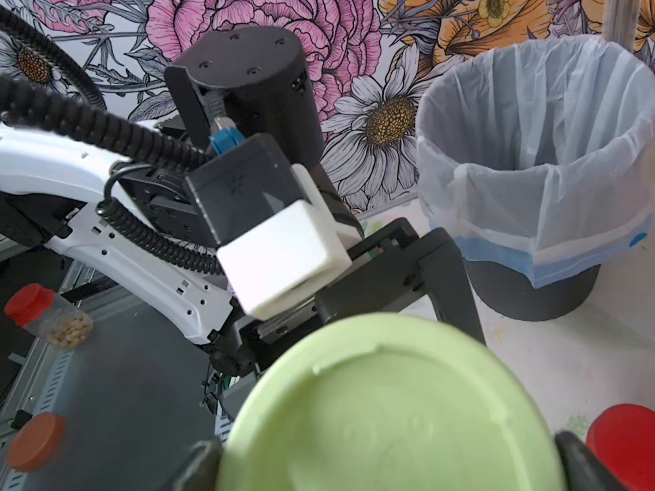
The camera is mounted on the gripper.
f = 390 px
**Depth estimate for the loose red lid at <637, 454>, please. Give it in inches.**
Depth: 11.0 inches.

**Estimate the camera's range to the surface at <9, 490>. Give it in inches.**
Approximately 27.6 inches.

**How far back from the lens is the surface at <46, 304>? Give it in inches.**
It's roughly 32.0 inches from the lens.

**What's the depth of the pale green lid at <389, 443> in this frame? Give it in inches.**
Depth: 3.3 inches.

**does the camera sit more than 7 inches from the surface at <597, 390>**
Yes

